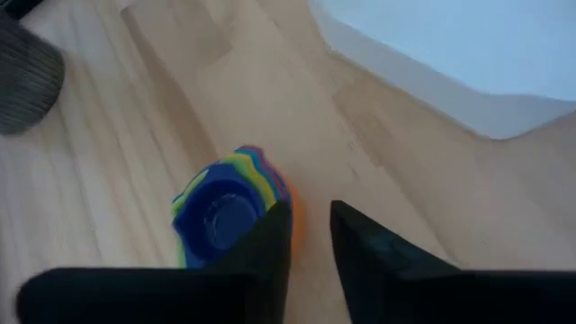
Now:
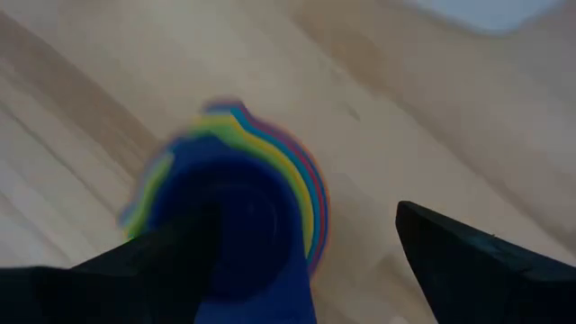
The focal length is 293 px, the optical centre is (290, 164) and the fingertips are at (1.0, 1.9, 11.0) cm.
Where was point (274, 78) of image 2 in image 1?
[305, 137]
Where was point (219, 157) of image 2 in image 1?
[231, 180]
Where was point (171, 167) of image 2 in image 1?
[203, 178]
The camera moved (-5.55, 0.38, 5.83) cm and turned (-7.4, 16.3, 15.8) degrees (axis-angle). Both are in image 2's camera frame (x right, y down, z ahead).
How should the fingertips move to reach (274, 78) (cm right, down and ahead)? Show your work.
Match in image 1: (305, 137)
Lens distortion: small
Corrected for the turn = (305, 137) rotated by (7.4, -16.3, -15.8) degrees = (207, 106)
Shift in x = 207 - 274 = -67 px
Pixels from centre = 207 - 290 = -83 px
Depth = (focal length * move right - pixels from centre * move ahead) / shift = (293 * (-5.55) - (-83) * 5.83) / (-67) = (-1626.15 - (-483.89)) / (-67) = -1142.26 / (-67) = 17.0 cm
Right of the camera = (x - centre x) * depth / focal length = (274 - 290) * 17.0 / 293 = -0.9 cm
Down from the camera = (y - centre y) * depth / focal length = (78 - 164) * 17.0 / 293 = -5.0 cm
From the fingertips = (right, down, depth) - fingertips = (-0.9, -5.0, 17.0) - (1.0, 1.9, 11.0) = (-1.9, -6.9, 6.0) cm
Between the fingers? no
